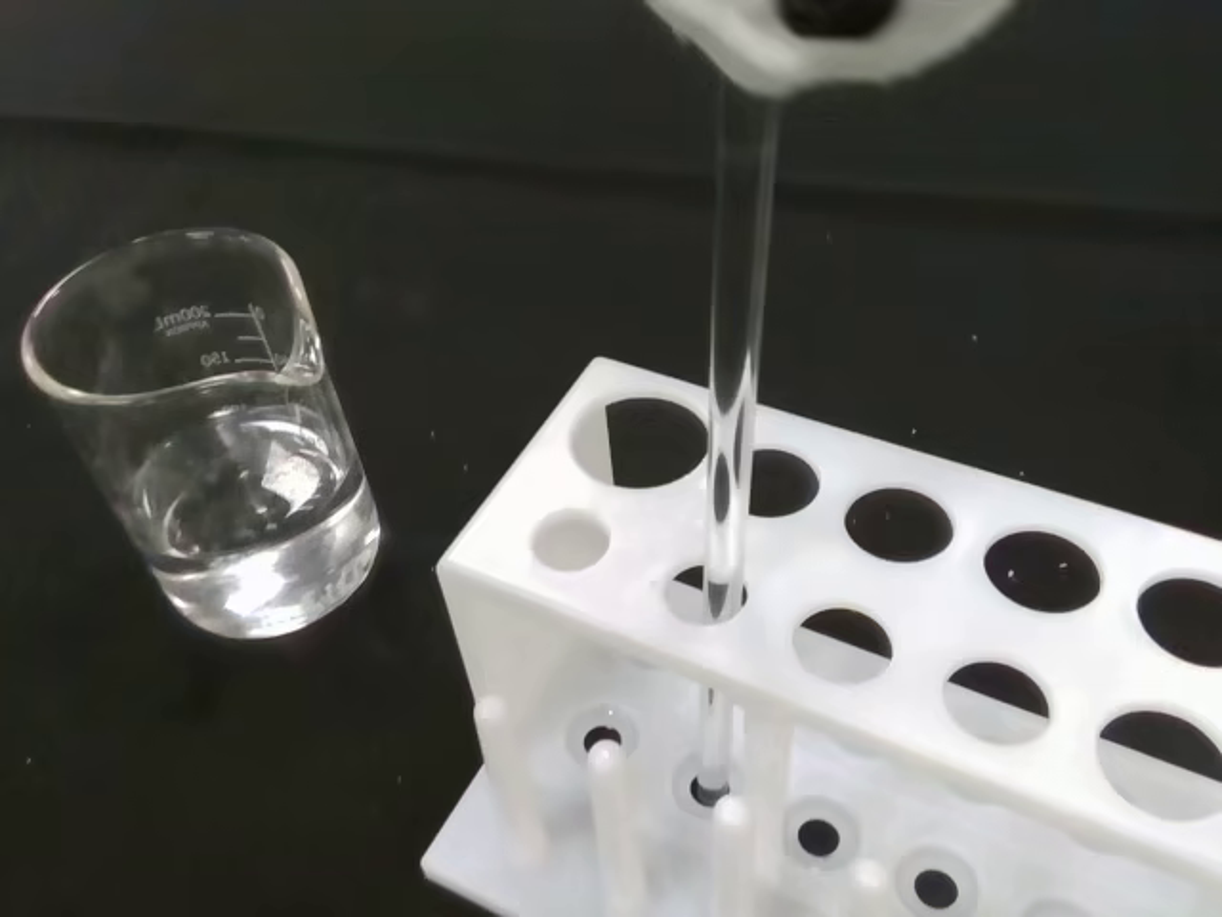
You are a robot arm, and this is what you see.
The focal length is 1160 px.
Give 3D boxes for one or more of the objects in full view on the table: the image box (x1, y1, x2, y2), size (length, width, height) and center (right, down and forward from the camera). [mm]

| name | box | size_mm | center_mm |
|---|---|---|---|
| glass beaker | [21, 229, 380, 638] | [67, 65, 100] | [-106, -2, 324] |

